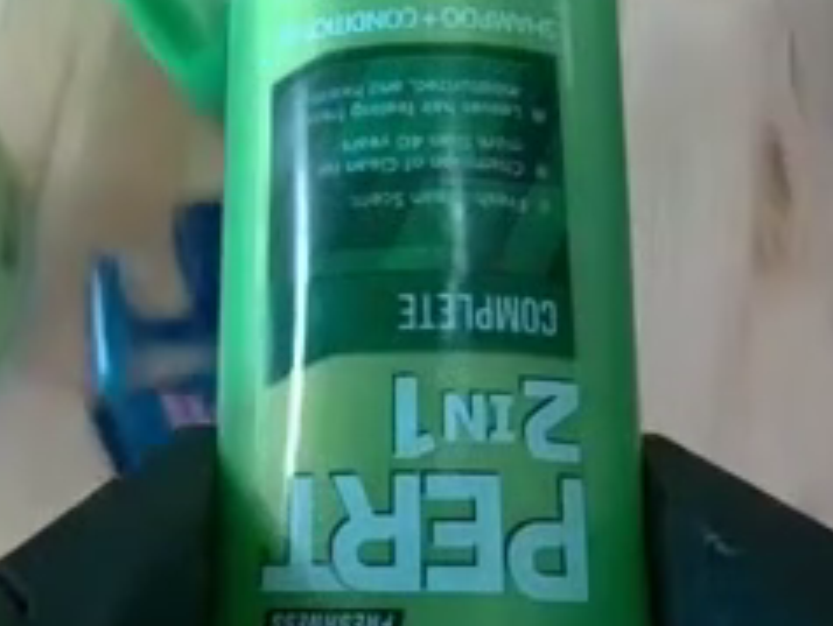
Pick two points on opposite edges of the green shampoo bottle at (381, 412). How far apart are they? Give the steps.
Actual size: about 3.6 cm
Edges: (218, 412), (635, 412)
Size in pixels = 635 - 218 = 417 px
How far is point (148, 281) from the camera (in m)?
0.34
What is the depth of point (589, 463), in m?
0.09
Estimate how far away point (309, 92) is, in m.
0.10
